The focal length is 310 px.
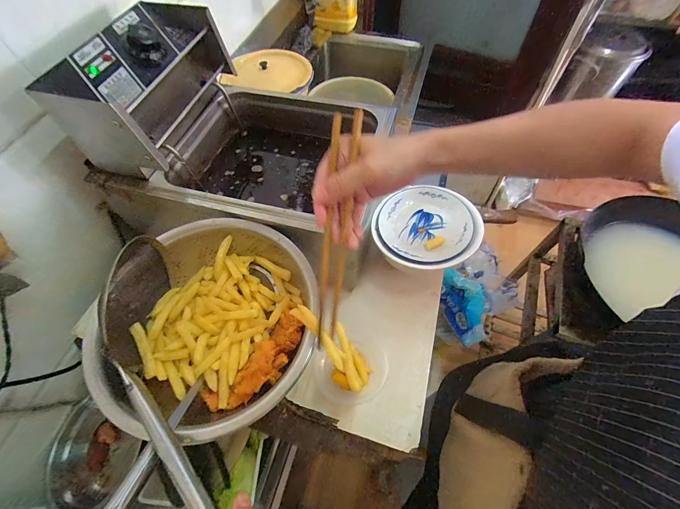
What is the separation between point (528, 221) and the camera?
1.491 meters

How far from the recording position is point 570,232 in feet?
2.515

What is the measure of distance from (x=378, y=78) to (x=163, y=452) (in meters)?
1.279

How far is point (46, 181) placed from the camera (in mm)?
518

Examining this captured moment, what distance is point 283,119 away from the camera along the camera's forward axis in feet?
1.989

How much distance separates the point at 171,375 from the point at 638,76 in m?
1.772

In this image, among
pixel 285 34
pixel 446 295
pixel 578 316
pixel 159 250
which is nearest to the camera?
pixel 159 250

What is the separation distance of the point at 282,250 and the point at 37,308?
42.5 cm

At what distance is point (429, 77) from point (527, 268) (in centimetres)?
91.9

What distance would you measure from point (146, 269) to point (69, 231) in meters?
0.258

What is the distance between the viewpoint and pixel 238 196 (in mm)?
548

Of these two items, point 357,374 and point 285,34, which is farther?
point 285,34

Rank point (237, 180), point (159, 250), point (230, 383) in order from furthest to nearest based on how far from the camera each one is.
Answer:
point (237, 180) > point (159, 250) > point (230, 383)

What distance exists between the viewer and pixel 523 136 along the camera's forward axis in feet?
0.950

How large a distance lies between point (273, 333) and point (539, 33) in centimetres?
132.0

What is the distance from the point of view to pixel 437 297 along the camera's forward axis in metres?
0.528

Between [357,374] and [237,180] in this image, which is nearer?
[357,374]

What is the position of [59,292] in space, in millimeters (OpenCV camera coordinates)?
(-468, 63, 520)

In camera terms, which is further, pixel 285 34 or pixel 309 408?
pixel 285 34

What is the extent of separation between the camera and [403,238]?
0.502m

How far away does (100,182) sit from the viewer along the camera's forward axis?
48.8 centimetres

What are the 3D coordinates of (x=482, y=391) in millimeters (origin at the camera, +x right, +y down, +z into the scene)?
(220, 212, 482)

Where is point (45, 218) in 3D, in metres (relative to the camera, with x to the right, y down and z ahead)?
(-0.487, -0.060, 0.516)
